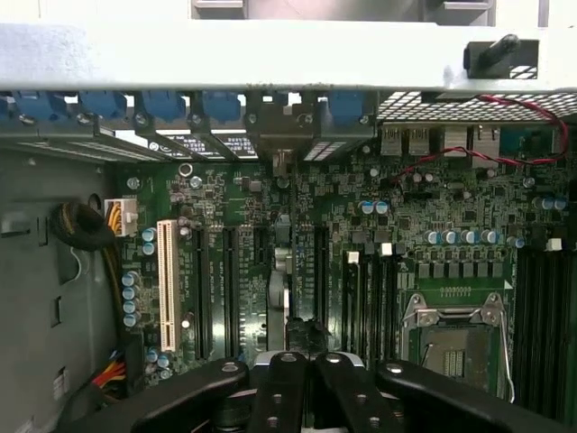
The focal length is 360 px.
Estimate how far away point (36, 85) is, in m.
0.09
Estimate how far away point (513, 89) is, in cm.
9.2
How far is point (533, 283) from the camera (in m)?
0.25
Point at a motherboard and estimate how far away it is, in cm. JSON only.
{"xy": [399, 266], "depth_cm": 24.4}
